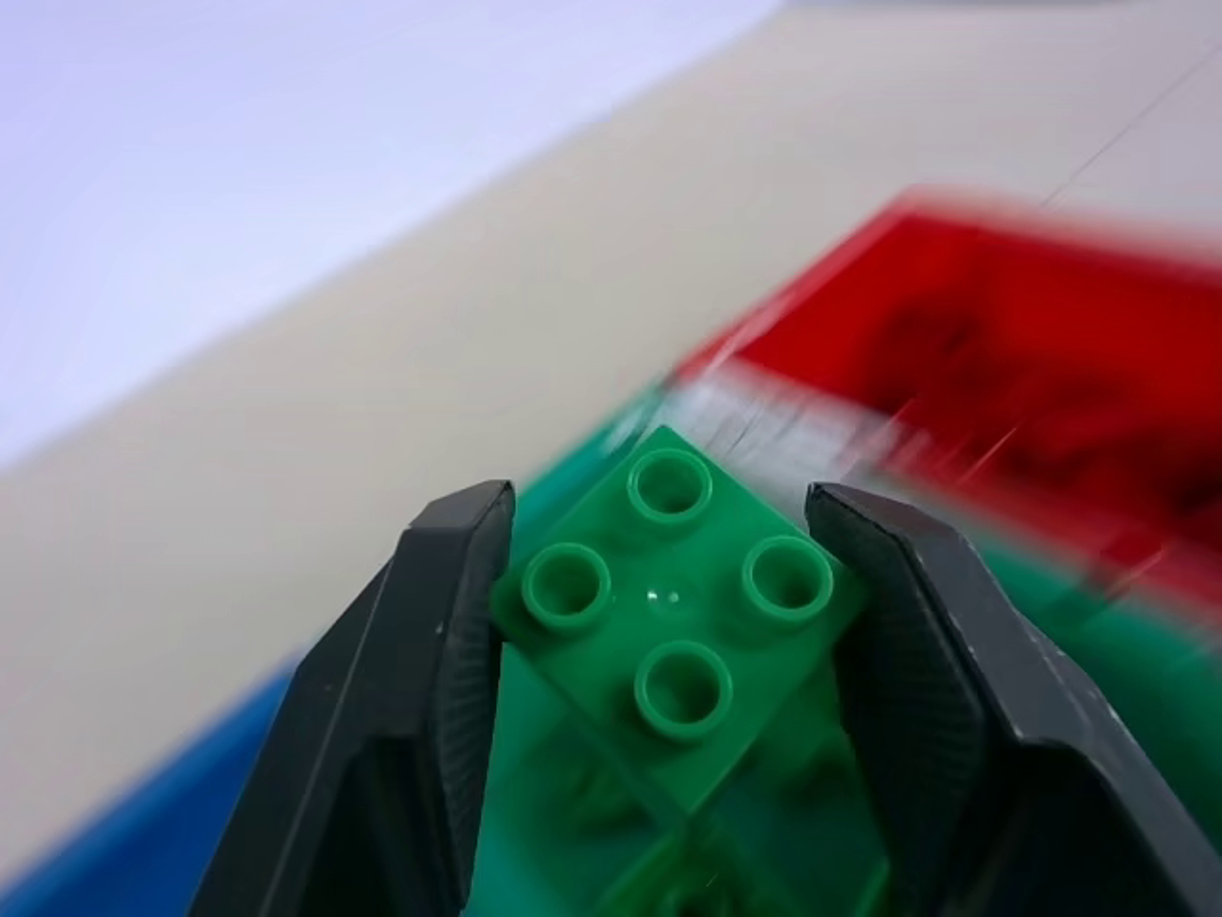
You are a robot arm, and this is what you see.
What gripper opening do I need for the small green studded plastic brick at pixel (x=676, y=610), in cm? 3.2
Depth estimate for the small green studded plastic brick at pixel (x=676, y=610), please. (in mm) 82
